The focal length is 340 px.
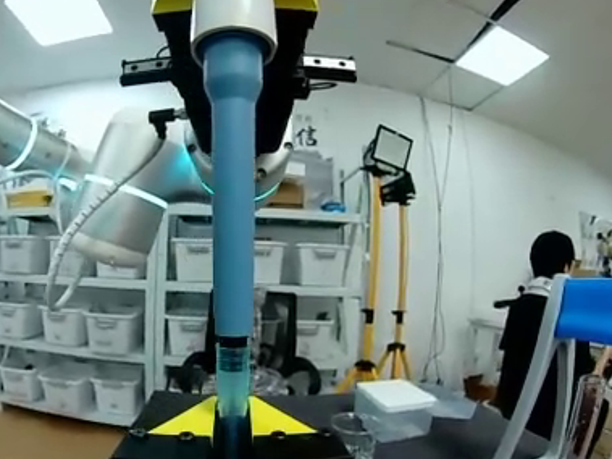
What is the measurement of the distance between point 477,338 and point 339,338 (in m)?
1.263

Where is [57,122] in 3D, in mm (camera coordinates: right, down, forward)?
(-1948, -974, 2151)

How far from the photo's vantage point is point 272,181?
0.323 m

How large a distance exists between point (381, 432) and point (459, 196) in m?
2.640

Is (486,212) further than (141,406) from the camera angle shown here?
Yes

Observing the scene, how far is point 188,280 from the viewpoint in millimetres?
1726

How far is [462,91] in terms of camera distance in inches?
103.82

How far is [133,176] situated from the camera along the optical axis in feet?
0.991

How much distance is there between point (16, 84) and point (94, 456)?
9.988 feet

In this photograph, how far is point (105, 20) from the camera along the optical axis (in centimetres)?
162.9

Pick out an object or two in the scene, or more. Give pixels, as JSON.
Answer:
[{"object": "test tube", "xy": [231, 374]}]

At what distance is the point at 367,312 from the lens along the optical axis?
1.778 m

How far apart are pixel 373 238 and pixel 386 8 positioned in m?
1.451

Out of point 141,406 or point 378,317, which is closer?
point 141,406

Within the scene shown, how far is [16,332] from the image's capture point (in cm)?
142.3

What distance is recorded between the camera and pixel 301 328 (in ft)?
5.839

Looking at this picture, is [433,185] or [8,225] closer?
[8,225]

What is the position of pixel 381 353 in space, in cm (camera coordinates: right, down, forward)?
(58.8, 88.0, 236.2)
